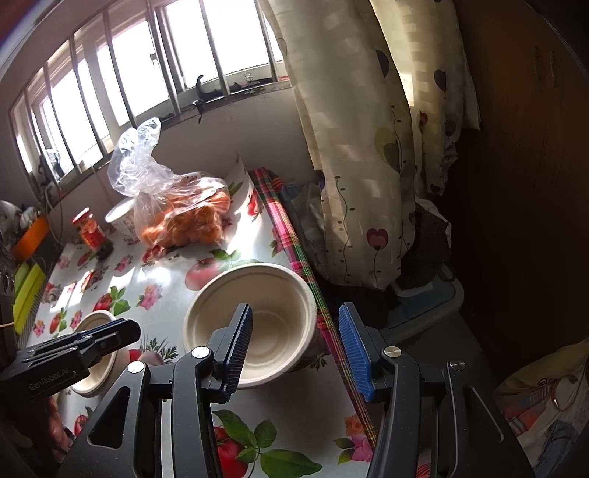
Operator: From the viewpoint of this shot, is the surface at [186, 145] under 38 centimeters away? True or false?
Robot: False.
Operator: Tell me the distance from the viewpoint to the surface at [108, 252].
Robot: Depth: 44.8 centimeters.
Operator: Find the distance between the surface at [124, 144] and the camera.
Robot: I'd estimate 25.8 centimeters.
Operator: Out of the surface at [359, 139] and the surface at [320, 167], which is closer in?
Robot: The surface at [359, 139] is closer to the camera.
Operator: Where along the depth axis is the surface at [378, 195], counting from the camera?
Robot: The surface at [378, 195] sits about 34.9 centimeters away.
Operator: Tell me if the surface at [440, 132] is nearer to the camera than 35 centimeters. True or false?
Robot: False.
